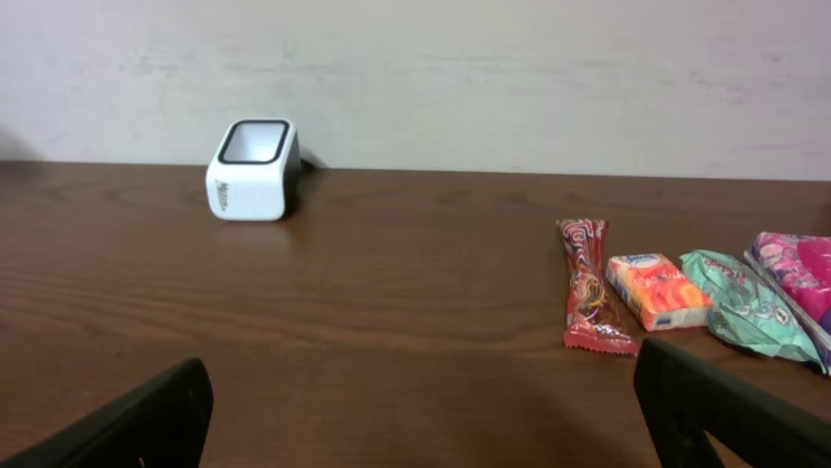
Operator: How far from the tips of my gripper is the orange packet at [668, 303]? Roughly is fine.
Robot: My estimate: 310 mm.
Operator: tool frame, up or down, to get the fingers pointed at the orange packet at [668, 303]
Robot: It's down.
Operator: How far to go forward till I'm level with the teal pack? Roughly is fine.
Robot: Around 179 mm forward.
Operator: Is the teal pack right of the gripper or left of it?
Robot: I'd say right.
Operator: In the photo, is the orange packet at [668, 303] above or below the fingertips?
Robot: In the photo, the orange packet at [668, 303] is above the fingertips.
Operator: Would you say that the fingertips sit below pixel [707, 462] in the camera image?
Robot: No.
